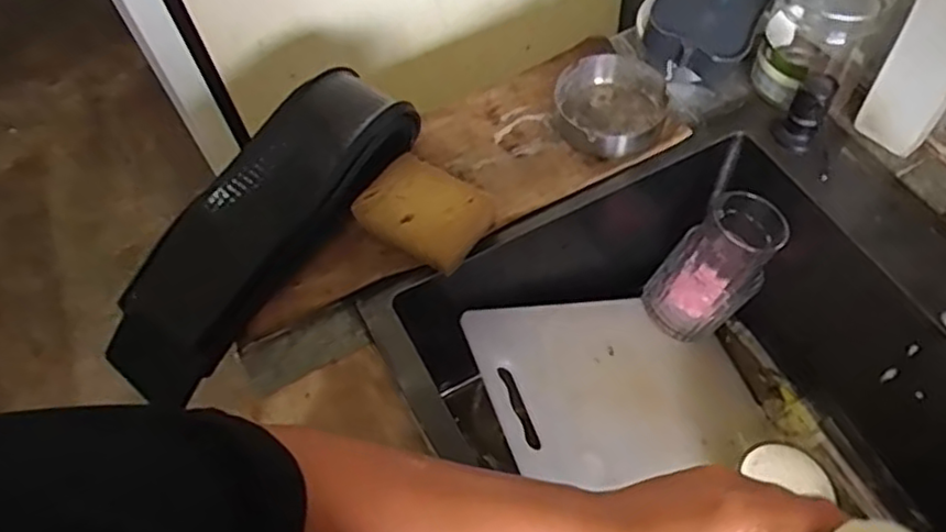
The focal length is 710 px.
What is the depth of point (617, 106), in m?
0.614
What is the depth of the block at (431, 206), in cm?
57.8
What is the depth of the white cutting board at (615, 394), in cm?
65.4
